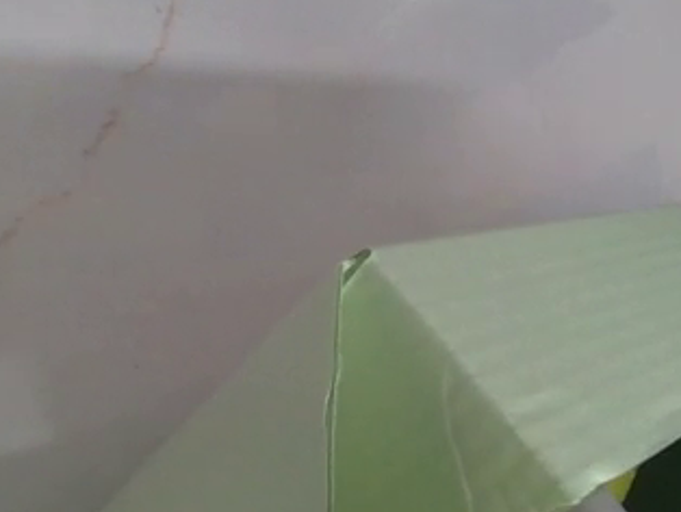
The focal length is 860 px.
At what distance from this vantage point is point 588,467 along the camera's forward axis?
9.6cm

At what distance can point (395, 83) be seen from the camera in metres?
0.299

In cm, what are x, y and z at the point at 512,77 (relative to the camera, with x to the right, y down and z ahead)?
(6.8, -7.0, 35.3)

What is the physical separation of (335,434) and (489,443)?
0.78 inches

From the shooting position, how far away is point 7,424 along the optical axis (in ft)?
0.555

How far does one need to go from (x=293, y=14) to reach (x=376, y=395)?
0.195 meters

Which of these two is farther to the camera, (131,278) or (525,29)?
(525,29)

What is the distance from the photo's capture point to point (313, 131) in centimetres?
26.3

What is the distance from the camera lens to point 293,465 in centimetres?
10.8

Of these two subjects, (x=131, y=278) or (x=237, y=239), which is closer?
(x=131, y=278)

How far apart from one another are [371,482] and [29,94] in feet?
0.465

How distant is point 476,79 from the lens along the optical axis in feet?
1.094

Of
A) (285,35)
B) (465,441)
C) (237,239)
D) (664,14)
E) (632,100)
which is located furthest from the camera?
(664,14)

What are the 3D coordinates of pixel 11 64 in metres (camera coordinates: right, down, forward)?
(-0.077, -0.045, 0.200)

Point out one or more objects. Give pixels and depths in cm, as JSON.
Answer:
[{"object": "hairline crack", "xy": [126, 68], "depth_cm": 22.3}, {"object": "raised panel", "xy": [558, 374], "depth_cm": 10.7}]

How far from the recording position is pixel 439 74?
1.046 feet

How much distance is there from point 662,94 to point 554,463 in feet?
1.292

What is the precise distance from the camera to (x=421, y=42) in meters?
0.318
